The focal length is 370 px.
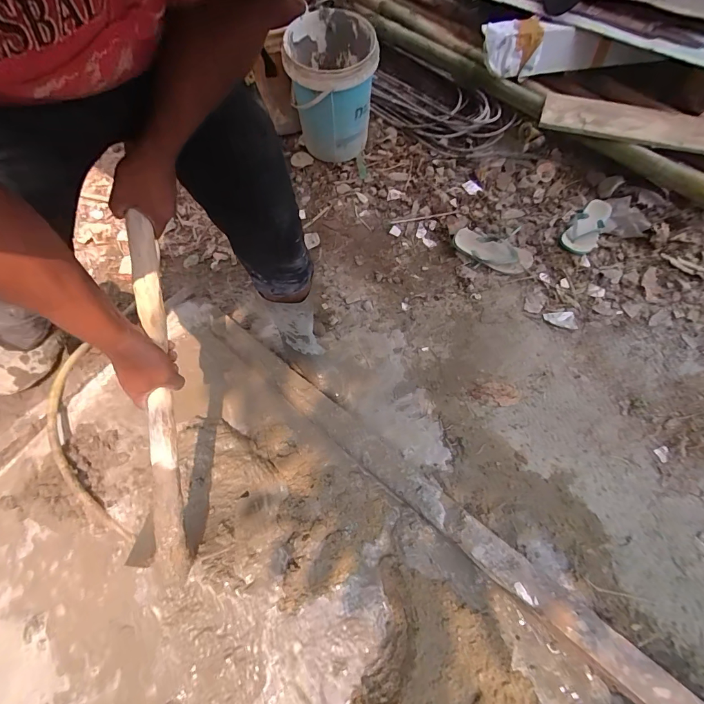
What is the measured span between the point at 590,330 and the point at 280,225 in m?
1.03

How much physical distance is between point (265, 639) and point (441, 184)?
1471 mm

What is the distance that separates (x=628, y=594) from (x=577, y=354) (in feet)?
1.99

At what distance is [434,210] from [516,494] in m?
0.98

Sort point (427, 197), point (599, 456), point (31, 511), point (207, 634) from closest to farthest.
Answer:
point (207, 634) < point (31, 511) < point (599, 456) < point (427, 197)

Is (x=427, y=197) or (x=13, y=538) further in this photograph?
(x=427, y=197)

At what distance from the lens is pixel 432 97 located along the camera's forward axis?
154.3 cm

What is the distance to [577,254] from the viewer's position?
123.9 cm

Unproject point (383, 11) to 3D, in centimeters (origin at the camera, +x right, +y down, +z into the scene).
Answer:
(14.1, -153.6, 168.0)

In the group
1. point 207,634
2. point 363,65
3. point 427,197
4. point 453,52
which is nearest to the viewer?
point 207,634

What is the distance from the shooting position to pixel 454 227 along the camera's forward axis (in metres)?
1.30

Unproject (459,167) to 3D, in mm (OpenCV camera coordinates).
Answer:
(413, -706, 1421)

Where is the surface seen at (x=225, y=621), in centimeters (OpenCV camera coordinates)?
(-26.7, 56.7, 78.3)

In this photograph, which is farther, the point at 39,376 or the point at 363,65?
the point at 363,65

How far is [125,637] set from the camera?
0.76 m

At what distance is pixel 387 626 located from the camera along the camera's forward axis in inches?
30.45

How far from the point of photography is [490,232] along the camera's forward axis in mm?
1299

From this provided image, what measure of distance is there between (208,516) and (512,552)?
2.070 feet

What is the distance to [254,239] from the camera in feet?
2.13

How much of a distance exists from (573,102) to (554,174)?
227mm

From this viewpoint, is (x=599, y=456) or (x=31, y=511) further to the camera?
(x=599, y=456)

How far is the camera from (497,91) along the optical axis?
1451 mm

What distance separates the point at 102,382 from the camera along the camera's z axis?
0.96 meters
